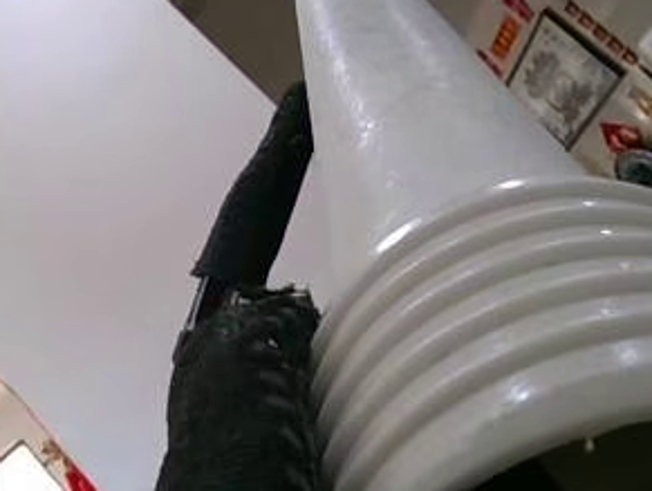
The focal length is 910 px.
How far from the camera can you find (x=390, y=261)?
7.6 cm

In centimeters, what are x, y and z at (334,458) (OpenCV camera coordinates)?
(0.1, 1.6, 6.6)

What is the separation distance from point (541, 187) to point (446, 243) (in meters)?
0.01

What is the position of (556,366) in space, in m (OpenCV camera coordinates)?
(0.015, 0.008, 0.062)

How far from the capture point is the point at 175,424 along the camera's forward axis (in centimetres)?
6.7

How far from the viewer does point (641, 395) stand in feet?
0.20

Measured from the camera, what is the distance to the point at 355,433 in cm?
6.6

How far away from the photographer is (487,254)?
0.237 ft

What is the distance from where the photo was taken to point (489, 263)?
0.231ft

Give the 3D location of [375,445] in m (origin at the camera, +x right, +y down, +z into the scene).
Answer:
(0.003, 0.014, 0.063)

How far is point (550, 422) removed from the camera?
6.0 centimetres

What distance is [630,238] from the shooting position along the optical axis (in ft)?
0.24

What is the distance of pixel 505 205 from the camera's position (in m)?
0.08
